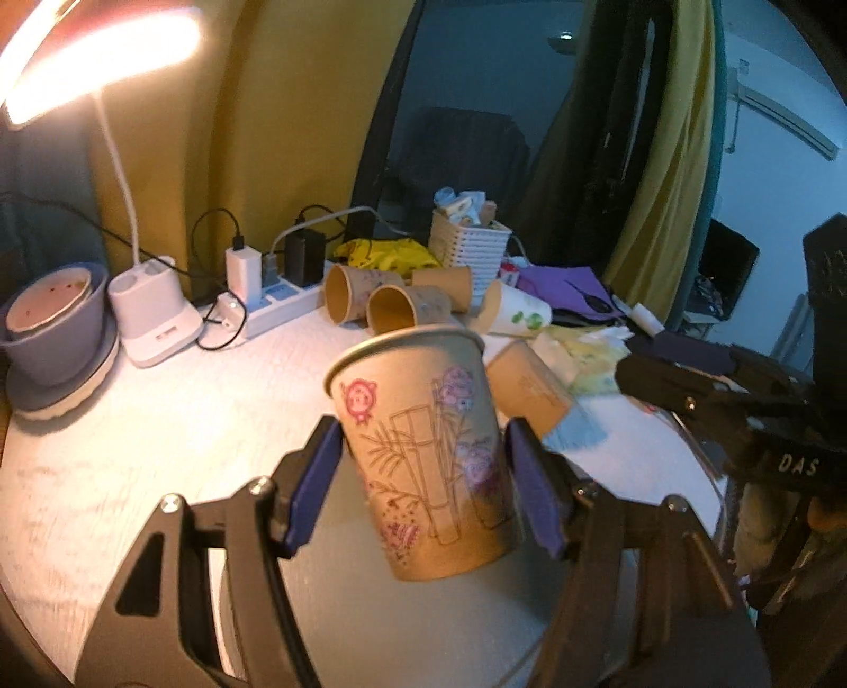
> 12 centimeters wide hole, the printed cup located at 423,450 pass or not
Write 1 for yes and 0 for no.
1
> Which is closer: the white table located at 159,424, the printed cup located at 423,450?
the printed cup
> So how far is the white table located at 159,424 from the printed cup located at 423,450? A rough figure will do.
approximately 10 inches
